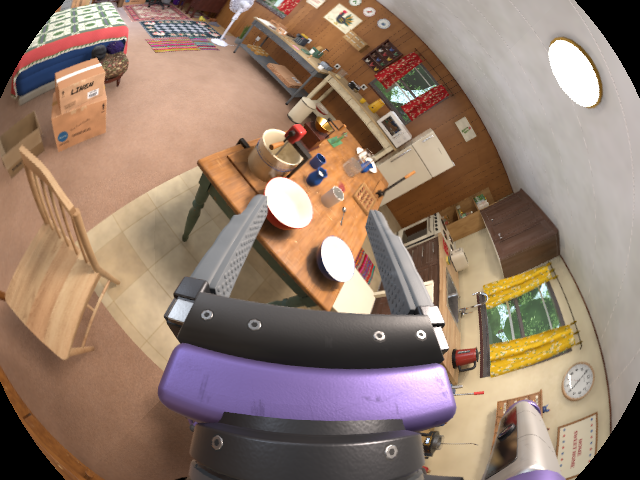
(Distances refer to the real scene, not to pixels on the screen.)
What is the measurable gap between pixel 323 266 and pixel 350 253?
192 millimetres

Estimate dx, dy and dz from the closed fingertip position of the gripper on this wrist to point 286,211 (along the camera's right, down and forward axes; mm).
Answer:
(-138, -96, 701)

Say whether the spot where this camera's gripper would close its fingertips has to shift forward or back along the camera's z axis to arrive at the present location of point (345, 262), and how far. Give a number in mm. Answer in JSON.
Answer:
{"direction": "forward", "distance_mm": 776}

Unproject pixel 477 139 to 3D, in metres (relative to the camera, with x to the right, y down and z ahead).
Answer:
(2.454, -1.566, 2.376)

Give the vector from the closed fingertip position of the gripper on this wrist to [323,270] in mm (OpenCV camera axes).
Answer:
(15, 141, 644)

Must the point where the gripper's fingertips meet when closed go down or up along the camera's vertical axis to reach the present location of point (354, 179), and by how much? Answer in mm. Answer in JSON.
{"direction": "up", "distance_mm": 405}

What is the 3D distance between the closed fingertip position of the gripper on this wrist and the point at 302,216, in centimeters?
68.9

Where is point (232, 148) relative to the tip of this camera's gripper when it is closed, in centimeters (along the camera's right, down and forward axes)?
(-37.2, -36.8, 62.2)

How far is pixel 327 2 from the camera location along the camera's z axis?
1.888 metres

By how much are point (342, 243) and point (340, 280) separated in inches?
6.75

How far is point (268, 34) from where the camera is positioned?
2096 millimetres

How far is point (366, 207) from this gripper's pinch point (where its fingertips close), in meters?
1.269

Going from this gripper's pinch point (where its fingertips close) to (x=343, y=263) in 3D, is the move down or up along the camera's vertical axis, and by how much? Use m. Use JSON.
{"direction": "down", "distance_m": 0.129}

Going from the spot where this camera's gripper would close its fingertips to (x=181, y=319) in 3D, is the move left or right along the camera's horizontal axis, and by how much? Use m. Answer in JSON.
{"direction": "left", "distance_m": 0.046}

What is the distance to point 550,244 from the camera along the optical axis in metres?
1.206

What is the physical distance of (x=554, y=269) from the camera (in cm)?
113.6

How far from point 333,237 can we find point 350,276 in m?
0.181

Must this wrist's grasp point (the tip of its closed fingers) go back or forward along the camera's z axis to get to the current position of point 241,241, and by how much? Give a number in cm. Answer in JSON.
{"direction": "back", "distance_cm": 6.0}

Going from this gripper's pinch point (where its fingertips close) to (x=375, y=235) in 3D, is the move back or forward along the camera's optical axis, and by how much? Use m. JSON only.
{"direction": "back", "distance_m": 0.025}

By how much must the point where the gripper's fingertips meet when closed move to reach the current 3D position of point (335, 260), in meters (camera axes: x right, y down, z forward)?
(0.072, 0.116, 0.783)
